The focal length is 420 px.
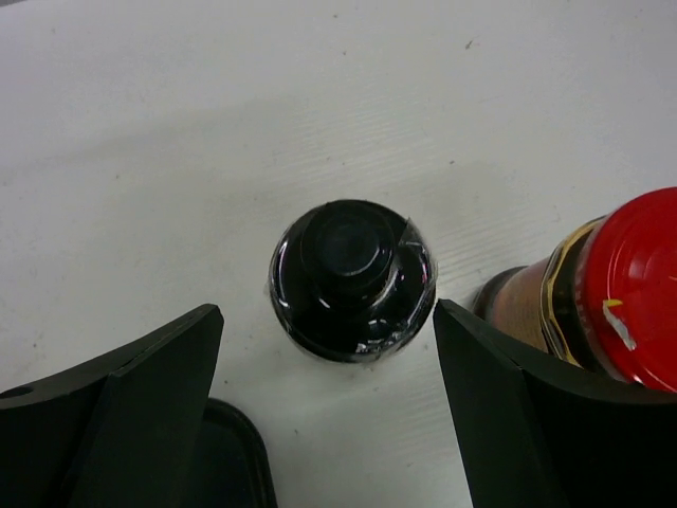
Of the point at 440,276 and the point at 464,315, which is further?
the point at 440,276

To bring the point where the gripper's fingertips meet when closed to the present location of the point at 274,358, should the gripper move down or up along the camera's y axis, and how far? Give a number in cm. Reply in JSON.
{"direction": "down", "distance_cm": 3.9}

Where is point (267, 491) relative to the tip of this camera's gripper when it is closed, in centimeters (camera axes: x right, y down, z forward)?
(-3.2, 9.7, 5.6)

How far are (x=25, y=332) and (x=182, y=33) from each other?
226 mm

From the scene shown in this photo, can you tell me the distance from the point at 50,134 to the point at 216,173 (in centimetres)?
12.1

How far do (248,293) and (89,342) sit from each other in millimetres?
99

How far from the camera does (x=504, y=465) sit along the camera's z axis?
8.6 cm

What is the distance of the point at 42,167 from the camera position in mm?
274

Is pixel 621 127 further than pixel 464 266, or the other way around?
pixel 621 127

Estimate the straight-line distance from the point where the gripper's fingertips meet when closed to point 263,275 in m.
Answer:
0.114

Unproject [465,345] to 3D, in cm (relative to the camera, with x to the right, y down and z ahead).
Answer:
(3.3, 2.3, 11.0)

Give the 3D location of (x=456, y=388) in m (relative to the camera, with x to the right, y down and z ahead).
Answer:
(0.034, 0.038, 0.121)

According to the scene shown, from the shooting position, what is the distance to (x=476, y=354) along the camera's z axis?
10.1cm

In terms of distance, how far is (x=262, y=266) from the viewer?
25.6cm

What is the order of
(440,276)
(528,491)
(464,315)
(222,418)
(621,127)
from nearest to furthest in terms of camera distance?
1. (528,491)
2. (464,315)
3. (222,418)
4. (440,276)
5. (621,127)

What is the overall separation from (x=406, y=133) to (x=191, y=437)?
0.730ft

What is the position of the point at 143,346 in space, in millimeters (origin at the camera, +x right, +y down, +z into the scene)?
(-48, 22, 101)

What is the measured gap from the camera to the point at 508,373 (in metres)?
0.083

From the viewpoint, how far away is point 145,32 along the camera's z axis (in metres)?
0.298

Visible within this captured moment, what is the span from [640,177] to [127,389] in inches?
12.16

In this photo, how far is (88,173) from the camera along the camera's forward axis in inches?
10.73

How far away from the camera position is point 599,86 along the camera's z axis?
281 millimetres

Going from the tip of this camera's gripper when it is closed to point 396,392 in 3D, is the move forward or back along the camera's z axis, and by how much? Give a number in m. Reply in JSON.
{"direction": "forward", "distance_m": 0.088}

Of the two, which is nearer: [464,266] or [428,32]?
[464,266]

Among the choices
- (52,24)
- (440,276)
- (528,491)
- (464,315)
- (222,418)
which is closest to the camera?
(528,491)

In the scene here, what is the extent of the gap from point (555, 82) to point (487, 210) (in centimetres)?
10.8

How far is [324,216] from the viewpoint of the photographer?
0.113 metres
